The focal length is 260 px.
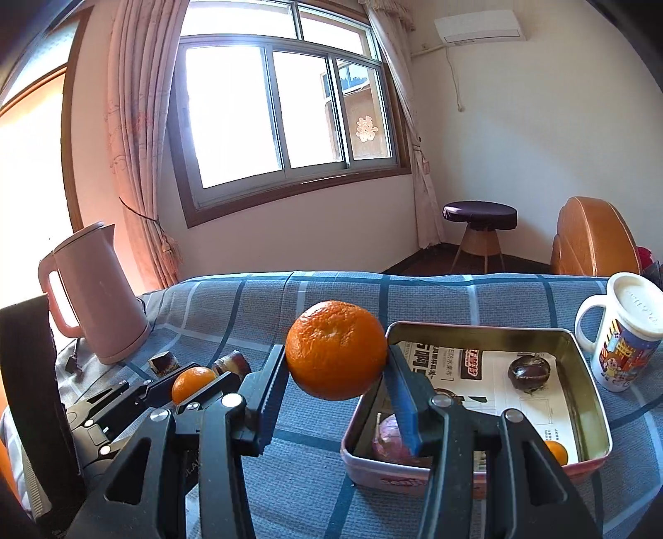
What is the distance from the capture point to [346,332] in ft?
0.334

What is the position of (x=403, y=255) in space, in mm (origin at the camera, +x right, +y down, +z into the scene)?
(619, -272, 2210)

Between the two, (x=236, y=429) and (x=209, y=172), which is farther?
(x=209, y=172)

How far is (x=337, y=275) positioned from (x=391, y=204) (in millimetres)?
1807

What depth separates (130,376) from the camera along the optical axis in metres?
0.260

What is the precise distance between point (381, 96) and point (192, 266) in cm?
197.5

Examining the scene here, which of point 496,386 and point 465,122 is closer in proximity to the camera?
point 496,386

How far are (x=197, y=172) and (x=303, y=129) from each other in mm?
757

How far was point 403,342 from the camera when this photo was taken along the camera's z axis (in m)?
0.259

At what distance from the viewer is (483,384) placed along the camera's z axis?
0.667 ft

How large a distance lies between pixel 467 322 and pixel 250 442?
25.4 centimetres

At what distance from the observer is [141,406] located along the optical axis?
127mm

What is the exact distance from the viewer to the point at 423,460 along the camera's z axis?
0.396 feet

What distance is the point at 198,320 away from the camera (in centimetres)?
35.7

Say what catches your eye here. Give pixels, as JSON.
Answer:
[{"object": "small orange-coloured fruit", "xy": [555, 452]}]

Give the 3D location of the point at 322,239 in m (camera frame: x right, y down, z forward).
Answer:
(-0.074, -0.284, 1.567)

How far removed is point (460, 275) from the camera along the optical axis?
0.293m

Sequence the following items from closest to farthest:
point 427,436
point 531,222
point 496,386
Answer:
point 427,436 < point 496,386 < point 531,222
